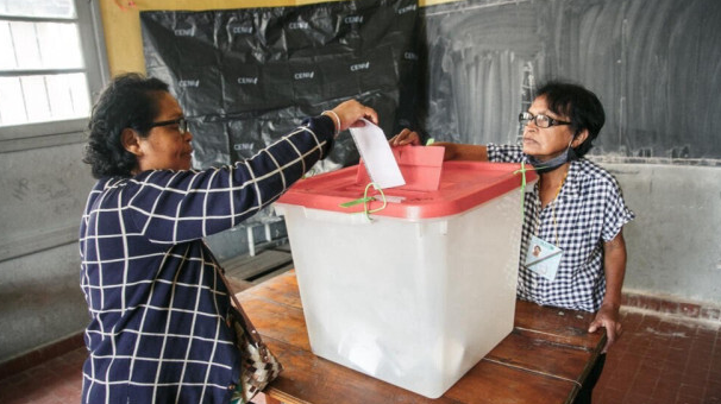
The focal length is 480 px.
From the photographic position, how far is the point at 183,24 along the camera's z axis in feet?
10.9

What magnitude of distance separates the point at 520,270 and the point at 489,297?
0.39 m

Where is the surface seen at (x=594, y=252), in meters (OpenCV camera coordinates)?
(0.69, 0.15, 1.42)

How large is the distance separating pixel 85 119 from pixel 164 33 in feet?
2.54

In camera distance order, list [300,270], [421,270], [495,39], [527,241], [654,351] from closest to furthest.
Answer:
1. [421,270]
2. [300,270]
3. [527,241]
4. [654,351]
5. [495,39]

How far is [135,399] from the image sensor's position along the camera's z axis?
3.22ft

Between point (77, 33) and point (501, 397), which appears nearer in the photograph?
point (501, 397)

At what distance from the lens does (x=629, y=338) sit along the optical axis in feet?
9.12

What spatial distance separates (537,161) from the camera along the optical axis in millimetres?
1542

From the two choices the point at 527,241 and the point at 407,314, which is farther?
the point at 527,241

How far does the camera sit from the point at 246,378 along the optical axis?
3.51 ft

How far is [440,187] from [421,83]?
2643mm

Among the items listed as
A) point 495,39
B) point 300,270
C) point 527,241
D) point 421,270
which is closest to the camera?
point 421,270

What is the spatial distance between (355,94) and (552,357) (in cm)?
261

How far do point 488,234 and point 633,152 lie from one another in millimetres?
2331

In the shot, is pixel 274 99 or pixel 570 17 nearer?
pixel 570 17

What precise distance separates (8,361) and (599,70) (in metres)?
3.81

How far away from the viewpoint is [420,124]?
3.61 metres

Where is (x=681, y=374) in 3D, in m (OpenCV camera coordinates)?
(1.61, 0.87, 2.41)

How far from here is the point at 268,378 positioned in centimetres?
107

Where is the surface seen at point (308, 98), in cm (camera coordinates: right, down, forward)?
(-37, -75, 349)

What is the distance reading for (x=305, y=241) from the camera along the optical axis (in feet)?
3.47

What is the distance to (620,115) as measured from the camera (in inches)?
112
